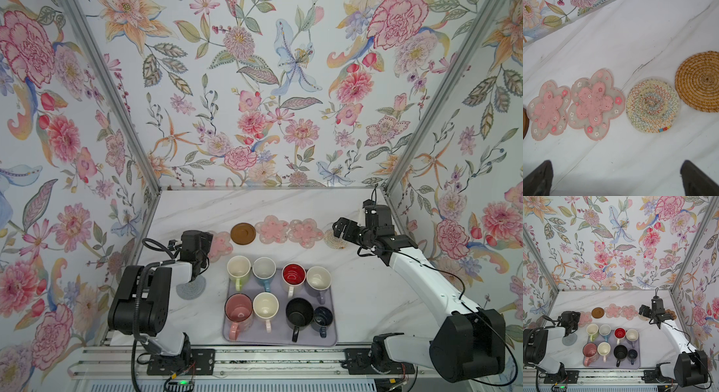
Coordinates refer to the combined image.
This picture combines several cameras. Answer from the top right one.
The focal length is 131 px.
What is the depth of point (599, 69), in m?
0.33
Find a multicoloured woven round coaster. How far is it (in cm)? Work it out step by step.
Location: (653, 106)
Endpoints: (636, 129), (668, 83)
Size in pixels = √((668 − 636)² + (129 − 83)²) = 56 px
True size ≈ 10.5 cm
Distance = focal length × true size / size in pixels = 131 × 10.5 / 56 = 24.6 cm
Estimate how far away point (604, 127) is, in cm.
28.8
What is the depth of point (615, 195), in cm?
24.5
